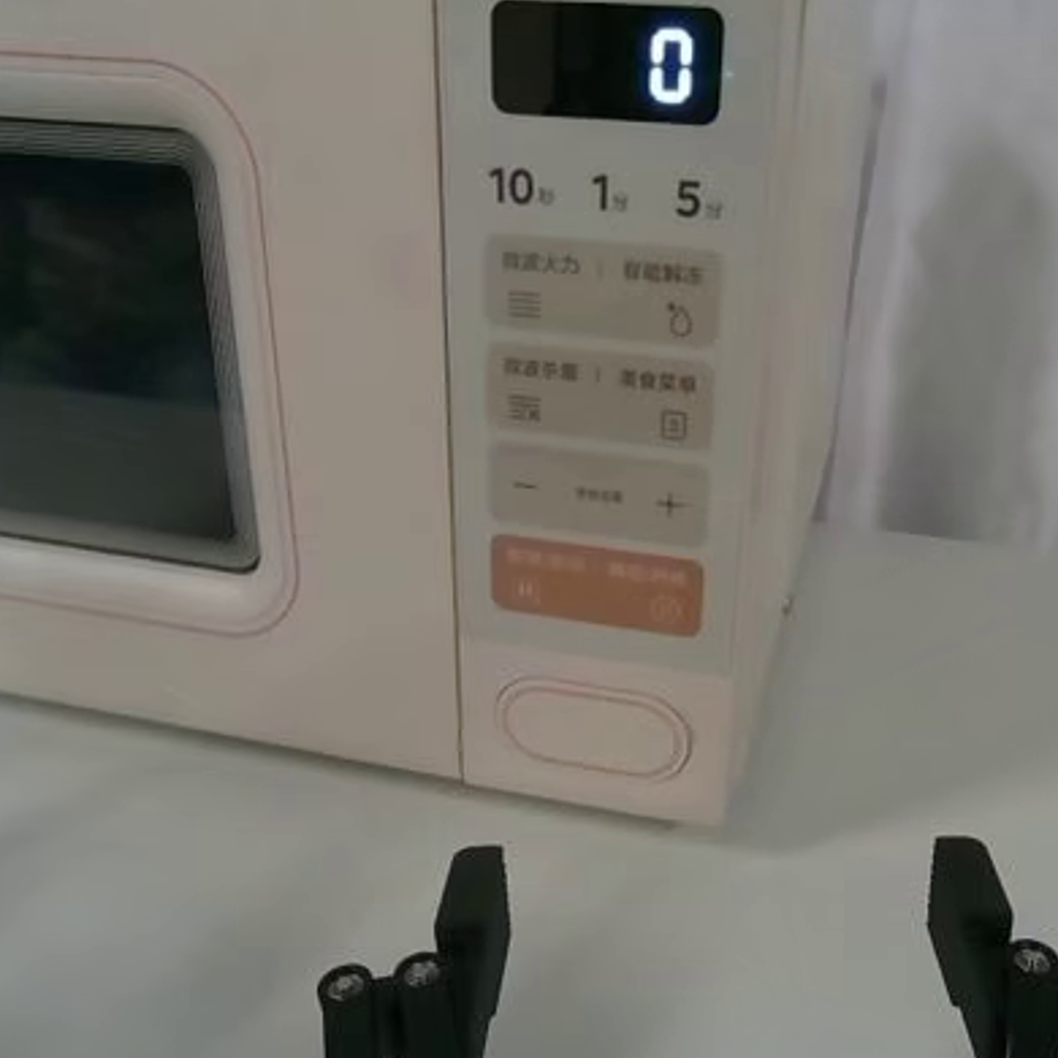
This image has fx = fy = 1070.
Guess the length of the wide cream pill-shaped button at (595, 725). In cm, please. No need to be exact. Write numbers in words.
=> Six centimetres
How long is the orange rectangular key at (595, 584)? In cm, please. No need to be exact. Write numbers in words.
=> Six centimetres
